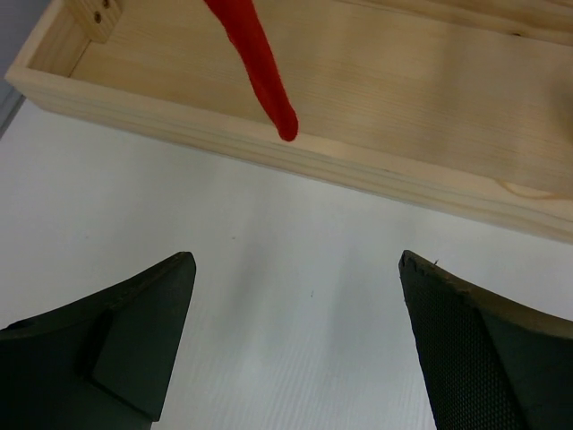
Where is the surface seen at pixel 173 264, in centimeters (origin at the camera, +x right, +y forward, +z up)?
(-4.3, 12.8, -1.8)

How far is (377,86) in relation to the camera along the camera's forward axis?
36.0 cm

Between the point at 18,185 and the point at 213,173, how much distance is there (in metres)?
0.19

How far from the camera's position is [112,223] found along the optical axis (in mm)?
326

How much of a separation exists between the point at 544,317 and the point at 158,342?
0.357ft

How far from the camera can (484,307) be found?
86 millimetres

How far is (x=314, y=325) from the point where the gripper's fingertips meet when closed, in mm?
162

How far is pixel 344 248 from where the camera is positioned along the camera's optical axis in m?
0.31

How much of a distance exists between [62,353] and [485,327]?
0.299ft

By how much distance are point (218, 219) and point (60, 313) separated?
240mm

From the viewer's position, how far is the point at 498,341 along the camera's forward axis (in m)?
0.08

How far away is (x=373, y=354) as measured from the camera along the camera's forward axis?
0.28 m

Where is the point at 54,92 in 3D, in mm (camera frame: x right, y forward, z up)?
(-221, 322, 114)

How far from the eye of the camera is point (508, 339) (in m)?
0.07

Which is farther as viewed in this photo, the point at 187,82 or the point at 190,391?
the point at 187,82

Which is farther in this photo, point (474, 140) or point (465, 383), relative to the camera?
point (474, 140)

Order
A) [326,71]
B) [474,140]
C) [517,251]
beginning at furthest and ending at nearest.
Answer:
[326,71]
[474,140]
[517,251]

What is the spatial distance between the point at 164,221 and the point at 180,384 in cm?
14.1

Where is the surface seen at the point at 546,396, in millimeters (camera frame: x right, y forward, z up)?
(46, 62, -32)

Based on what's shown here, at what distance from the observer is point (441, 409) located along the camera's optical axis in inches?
4.17

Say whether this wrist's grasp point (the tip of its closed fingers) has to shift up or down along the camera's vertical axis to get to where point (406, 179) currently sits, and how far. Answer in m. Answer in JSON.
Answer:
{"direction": "up", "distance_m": 0.049}

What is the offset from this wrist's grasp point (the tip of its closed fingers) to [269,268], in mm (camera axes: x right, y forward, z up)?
(-20, 160, -27)

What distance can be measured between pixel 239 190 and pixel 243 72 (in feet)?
0.44

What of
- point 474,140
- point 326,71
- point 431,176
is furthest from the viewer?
point 326,71

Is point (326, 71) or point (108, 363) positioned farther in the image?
point (326, 71)

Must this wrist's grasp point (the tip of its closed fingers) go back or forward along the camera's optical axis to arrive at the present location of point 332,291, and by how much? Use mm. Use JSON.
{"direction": "forward", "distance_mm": 152}

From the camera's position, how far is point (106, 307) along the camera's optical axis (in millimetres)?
87
